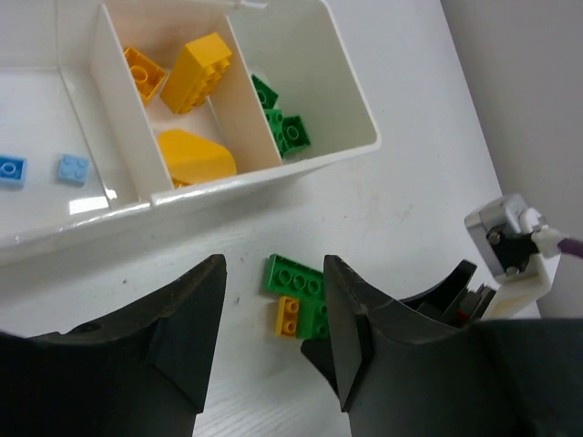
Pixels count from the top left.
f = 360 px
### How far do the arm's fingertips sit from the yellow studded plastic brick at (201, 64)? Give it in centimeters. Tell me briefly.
16.8 cm from the fingertips.

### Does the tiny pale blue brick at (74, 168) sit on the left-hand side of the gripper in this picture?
yes

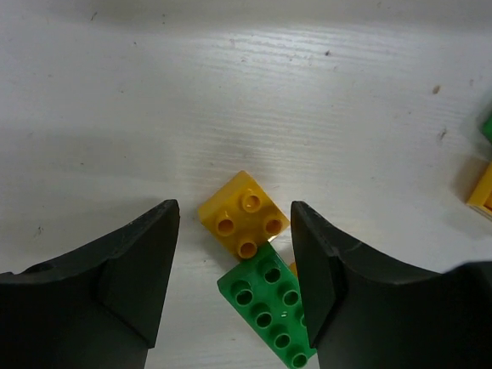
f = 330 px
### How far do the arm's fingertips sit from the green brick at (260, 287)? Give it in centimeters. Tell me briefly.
4.0 cm from the fingertips.

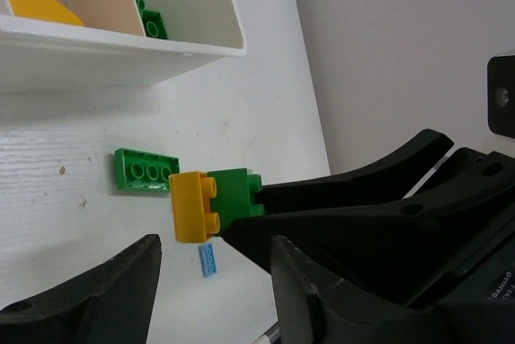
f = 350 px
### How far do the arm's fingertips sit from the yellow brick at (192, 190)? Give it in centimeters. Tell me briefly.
2.7 cm from the fingertips.

